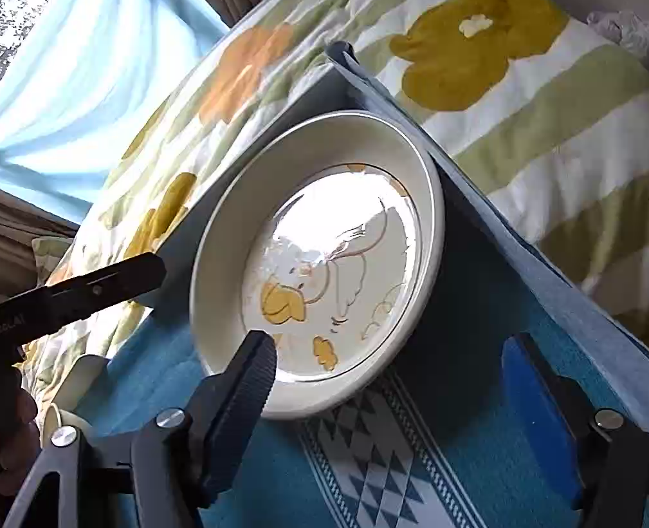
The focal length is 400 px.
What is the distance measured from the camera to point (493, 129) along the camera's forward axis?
0.383m

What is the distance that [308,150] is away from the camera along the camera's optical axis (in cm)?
24.1

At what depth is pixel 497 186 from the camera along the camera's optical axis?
36.9 cm

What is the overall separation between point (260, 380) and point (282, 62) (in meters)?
0.736

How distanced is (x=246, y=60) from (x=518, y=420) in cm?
87.8

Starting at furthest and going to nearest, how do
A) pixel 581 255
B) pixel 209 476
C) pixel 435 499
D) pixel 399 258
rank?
1. pixel 581 255
2. pixel 399 258
3. pixel 435 499
4. pixel 209 476

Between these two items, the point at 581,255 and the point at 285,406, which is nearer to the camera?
the point at 285,406

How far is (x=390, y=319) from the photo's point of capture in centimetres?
18.0

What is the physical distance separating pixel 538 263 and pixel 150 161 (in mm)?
1017

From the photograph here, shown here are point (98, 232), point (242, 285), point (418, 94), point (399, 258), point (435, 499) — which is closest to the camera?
point (435, 499)

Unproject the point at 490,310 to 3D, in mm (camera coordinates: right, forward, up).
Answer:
(71, 159, -21)

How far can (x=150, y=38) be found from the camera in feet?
3.614

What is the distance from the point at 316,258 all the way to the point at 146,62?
4.329 ft

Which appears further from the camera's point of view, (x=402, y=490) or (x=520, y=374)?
(x=402, y=490)

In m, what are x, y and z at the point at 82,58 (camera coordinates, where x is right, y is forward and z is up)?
(-0.882, 1.053, 0.679)

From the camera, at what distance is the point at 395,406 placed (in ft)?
0.568

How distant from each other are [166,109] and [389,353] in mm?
1050

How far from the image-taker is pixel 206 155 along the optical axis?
2.496 feet

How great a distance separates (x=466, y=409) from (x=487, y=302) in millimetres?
47

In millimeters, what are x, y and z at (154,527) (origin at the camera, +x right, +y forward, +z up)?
(-32, 54, -46)

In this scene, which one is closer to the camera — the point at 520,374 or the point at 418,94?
the point at 520,374

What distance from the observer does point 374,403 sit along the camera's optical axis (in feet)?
0.591

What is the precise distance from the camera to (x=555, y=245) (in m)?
0.335
